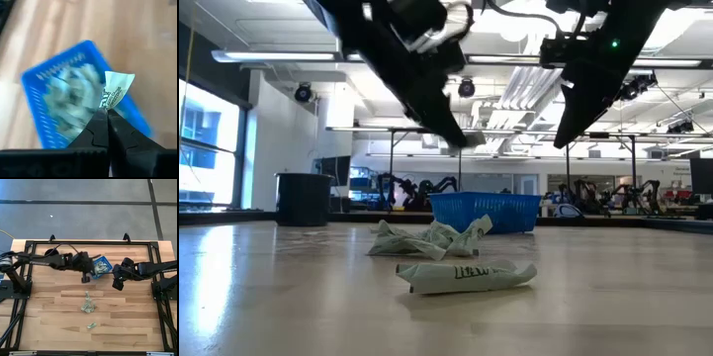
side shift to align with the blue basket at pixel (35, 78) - 93 millimeters to the left
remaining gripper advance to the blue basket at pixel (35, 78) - 123 millimeters
